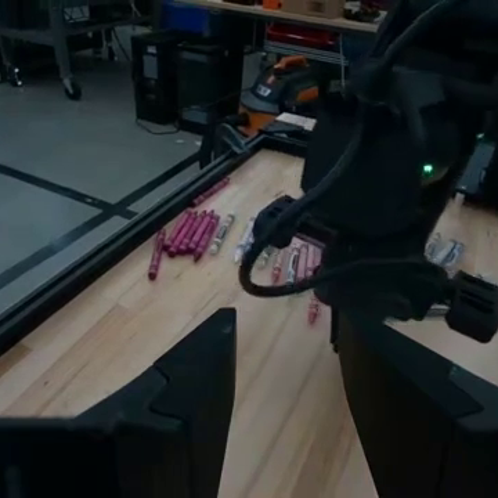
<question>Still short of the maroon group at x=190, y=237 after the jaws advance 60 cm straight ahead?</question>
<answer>No</answer>
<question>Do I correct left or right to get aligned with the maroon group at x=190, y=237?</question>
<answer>left</answer>
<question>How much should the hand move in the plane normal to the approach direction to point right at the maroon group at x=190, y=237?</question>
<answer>Left 8.3 cm and down 9.7 cm</answer>
